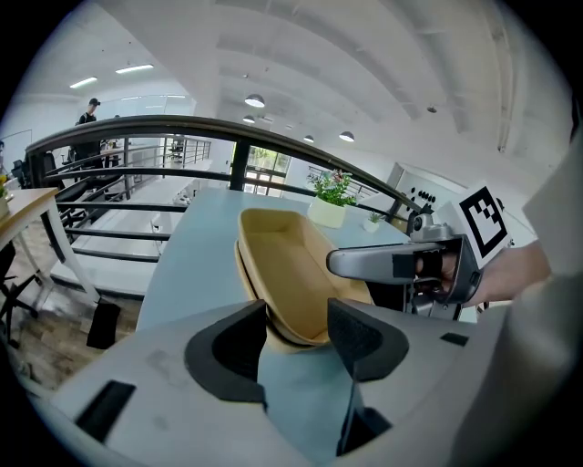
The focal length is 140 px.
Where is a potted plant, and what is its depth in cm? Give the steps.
Position in the image: (326, 212)
Edge pixels: (332, 172), (332, 227)
Span in the image = 227 - 172 = 55 px
True span ~ 17.6 cm
Depth = focal length * true span / span in the image = 140 * 17.6 / 55 = 44.8 cm
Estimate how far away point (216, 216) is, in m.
0.30
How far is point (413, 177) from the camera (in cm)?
408.7
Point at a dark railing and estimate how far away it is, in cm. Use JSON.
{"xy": [180, 133], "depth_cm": 38.3}
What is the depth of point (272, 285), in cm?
13.5
